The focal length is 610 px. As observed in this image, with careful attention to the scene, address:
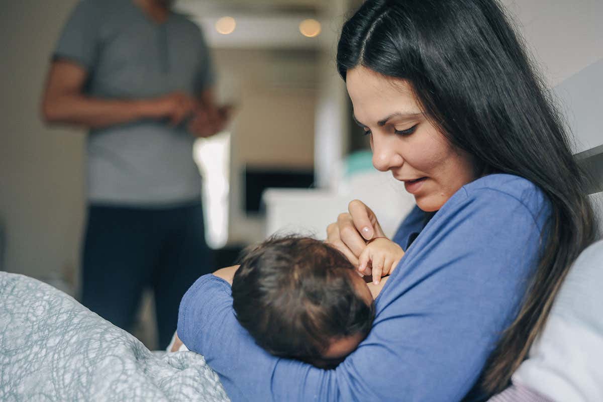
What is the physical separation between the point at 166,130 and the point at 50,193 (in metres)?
1.93

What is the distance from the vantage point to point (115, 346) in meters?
0.72

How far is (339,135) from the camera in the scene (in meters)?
5.05

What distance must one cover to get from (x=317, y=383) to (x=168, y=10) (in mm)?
1505

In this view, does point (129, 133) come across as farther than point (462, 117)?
Yes

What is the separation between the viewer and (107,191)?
169cm

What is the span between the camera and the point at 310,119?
7.60 meters

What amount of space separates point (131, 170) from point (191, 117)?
25 cm

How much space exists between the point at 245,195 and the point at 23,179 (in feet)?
12.1

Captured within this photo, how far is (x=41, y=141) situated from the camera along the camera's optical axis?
3.37 metres

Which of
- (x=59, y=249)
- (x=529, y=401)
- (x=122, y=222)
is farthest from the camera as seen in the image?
(x=59, y=249)

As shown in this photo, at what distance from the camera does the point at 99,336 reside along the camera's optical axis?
2.46ft

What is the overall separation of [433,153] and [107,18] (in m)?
1.20

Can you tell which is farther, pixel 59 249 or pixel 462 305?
pixel 59 249

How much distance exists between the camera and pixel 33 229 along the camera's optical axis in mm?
3359

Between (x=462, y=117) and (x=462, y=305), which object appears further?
(x=462, y=117)

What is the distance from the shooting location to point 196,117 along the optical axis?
1832 millimetres

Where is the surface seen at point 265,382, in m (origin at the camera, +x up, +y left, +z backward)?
(-0.20, 0.04, -0.67)

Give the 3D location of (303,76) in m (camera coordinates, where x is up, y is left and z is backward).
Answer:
(1.55, -0.03, -7.53)

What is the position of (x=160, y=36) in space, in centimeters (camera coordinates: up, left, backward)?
(49, 42, -182)

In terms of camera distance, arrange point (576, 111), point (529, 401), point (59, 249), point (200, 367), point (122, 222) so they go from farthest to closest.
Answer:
point (59, 249) → point (122, 222) → point (576, 111) → point (200, 367) → point (529, 401)

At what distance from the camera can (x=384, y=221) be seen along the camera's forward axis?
204cm

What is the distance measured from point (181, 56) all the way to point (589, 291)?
5.01 feet
